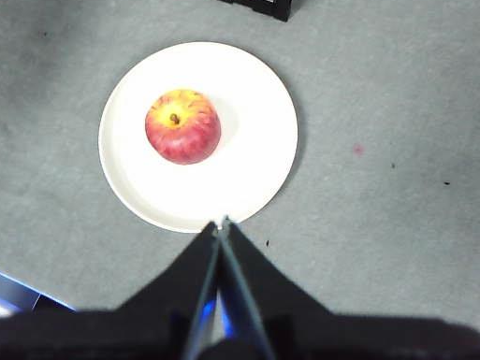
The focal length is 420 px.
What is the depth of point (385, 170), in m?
0.429
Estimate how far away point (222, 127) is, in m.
0.452
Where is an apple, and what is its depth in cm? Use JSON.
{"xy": [183, 129], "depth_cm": 39.0}
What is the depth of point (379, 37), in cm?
46.4
